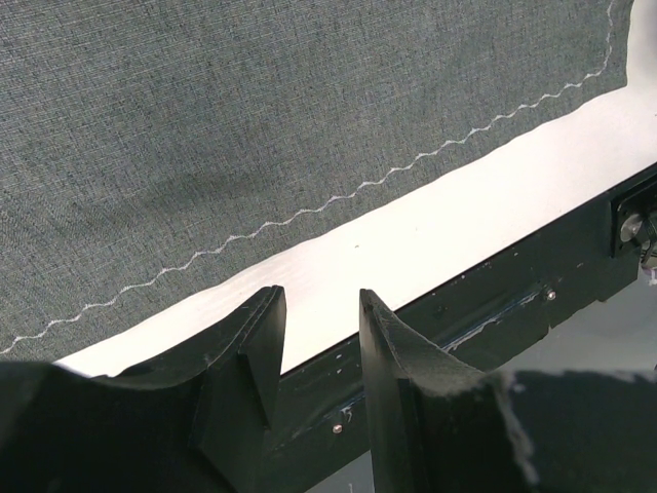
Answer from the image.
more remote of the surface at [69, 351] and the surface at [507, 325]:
the surface at [507, 325]
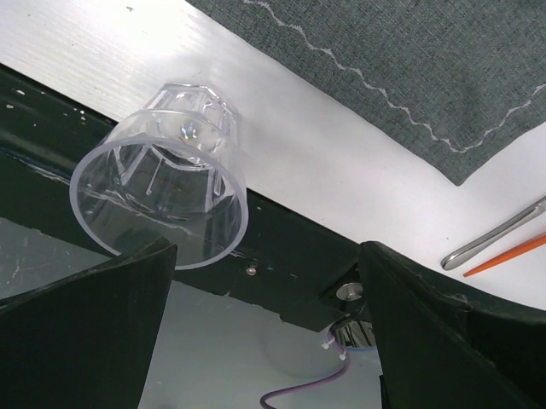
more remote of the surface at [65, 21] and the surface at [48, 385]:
the surface at [65, 21]
